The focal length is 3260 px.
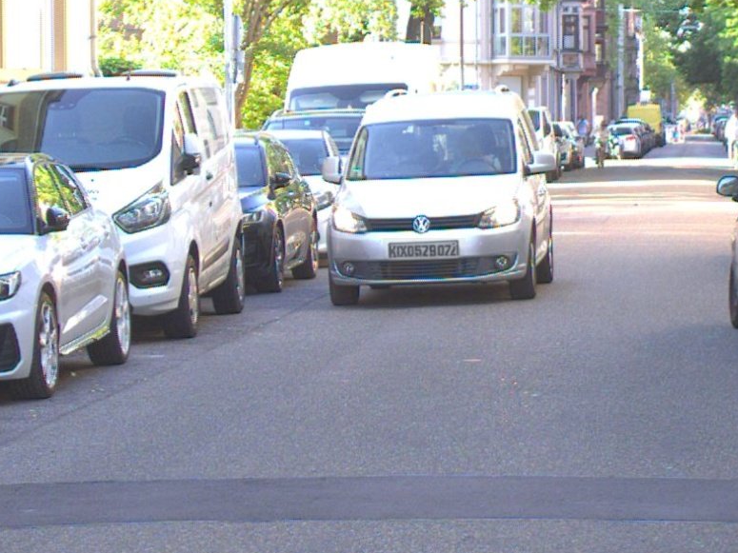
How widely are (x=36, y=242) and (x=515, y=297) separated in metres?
9.29

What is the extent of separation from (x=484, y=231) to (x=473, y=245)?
154 mm

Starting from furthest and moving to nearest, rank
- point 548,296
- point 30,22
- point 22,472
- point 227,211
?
point 30,22 > point 548,296 > point 227,211 > point 22,472

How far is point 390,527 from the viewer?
12201 millimetres

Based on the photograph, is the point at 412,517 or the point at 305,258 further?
the point at 305,258

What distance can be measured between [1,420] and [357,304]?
34.6 feet

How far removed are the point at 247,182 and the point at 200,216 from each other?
1.86m

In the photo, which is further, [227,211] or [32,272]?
[227,211]

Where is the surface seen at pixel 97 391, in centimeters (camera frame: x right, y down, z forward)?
(-159, 67, 1918)

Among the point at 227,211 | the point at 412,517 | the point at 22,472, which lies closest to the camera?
the point at 412,517

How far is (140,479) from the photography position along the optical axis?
14.1 metres

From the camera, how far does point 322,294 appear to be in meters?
29.1

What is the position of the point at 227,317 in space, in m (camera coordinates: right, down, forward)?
(-1.12, 0.32, 25.82)

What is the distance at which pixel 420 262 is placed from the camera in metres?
27.6

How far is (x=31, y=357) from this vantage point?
727 inches

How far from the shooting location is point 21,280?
18.4 metres

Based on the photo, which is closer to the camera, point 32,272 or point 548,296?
point 32,272

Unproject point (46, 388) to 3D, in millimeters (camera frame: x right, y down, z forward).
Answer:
(-1848, 636, 18665)

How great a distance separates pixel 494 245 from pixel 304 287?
305 centimetres

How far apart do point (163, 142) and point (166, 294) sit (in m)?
1.39

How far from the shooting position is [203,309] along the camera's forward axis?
23837mm

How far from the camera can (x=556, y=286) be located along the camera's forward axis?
28.0 m

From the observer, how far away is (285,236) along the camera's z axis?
29647 mm
